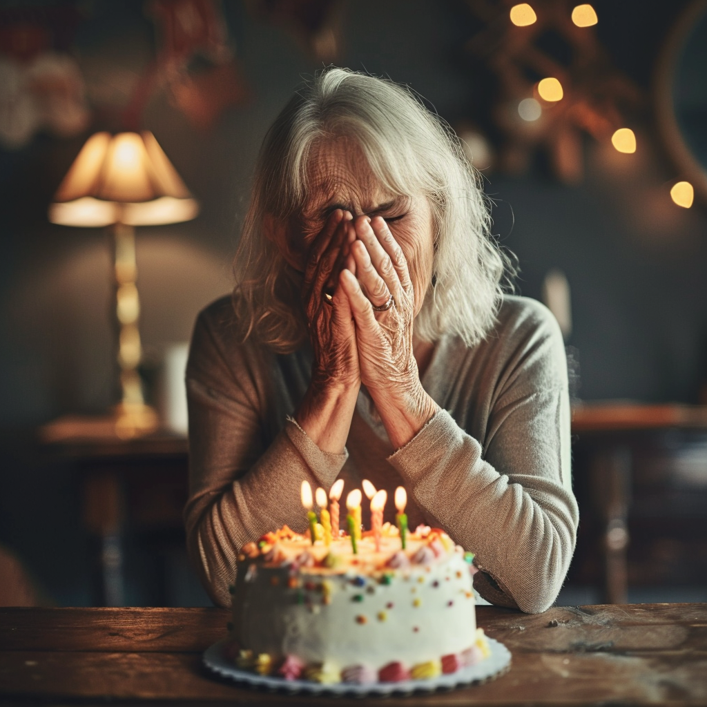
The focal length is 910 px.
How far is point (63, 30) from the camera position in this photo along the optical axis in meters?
3.05

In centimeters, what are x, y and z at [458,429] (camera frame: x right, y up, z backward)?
(14, -10, -121)

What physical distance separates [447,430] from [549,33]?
7.39 ft

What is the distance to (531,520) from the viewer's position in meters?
1.16

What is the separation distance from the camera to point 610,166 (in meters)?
3.08

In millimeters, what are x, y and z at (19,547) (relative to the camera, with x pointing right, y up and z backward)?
(-1147, -668, -3115)

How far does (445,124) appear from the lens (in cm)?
153

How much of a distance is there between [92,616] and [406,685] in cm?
48

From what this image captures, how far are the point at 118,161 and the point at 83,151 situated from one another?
149mm

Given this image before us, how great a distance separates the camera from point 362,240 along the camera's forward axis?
4.08 ft

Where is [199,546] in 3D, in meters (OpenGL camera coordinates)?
(-0.22, -0.27, -1.27)

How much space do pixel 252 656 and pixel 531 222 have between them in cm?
244

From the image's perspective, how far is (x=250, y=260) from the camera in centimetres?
151

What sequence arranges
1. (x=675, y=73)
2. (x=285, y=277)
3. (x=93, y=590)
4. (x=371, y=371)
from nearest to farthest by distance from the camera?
(x=371, y=371) < (x=285, y=277) < (x=93, y=590) < (x=675, y=73)

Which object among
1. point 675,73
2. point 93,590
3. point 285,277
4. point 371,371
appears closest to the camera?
point 371,371

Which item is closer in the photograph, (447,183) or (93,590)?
(447,183)

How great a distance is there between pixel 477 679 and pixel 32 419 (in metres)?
2.58

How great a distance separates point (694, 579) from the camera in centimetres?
266

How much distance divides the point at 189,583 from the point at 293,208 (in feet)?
6.82

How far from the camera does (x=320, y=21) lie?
305 centimetres

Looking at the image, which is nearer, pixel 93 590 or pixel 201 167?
pixel 93 590

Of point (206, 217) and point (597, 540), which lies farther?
point (206, 217)

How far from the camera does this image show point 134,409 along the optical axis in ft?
9.62
